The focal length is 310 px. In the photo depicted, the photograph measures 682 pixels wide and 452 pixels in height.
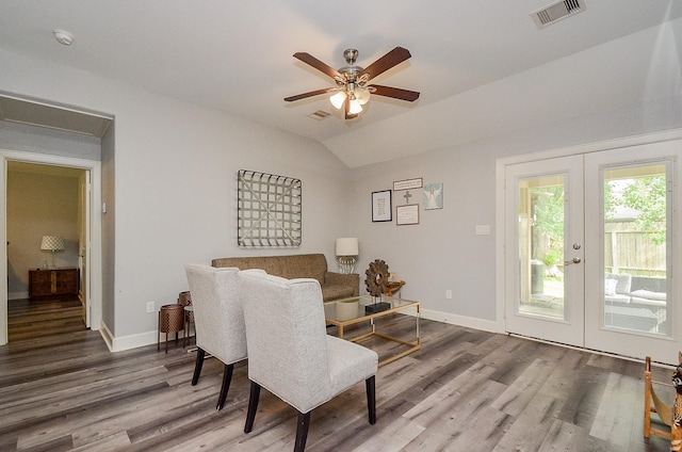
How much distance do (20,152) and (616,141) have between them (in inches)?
246

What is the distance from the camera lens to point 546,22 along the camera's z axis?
2.26m

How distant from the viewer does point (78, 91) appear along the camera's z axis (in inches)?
118

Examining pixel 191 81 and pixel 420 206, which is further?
pixel 420 206

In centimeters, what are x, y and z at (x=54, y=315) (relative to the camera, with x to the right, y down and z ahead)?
(-431, 134, 462)

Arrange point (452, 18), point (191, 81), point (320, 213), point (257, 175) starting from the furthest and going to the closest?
point (320, 213) > point (257, 175) > point (191, 81) > point (452, 18)

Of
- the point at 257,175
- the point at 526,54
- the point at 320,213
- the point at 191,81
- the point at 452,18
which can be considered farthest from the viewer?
the point at 320,213

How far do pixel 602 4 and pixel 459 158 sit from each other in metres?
2.16

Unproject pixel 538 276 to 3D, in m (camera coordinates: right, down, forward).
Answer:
(2.27, 0.58, 3.53)

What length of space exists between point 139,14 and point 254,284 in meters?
2.13

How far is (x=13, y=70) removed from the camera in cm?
271

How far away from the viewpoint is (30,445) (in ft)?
5.76

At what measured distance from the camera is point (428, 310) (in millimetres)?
4410

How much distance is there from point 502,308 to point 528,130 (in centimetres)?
213

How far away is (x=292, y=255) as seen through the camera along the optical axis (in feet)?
15.4

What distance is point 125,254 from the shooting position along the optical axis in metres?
3.24

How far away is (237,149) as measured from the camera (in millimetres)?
4133

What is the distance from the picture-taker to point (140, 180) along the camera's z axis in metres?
3.34

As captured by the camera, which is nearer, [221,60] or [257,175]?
[221,60]

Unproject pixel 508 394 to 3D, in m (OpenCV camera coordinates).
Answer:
(1.27, 1.28, 2.32)

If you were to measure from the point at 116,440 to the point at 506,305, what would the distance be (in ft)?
12.6

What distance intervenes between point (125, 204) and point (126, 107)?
3.38 feet

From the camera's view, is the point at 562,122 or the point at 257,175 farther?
the point at 257,175
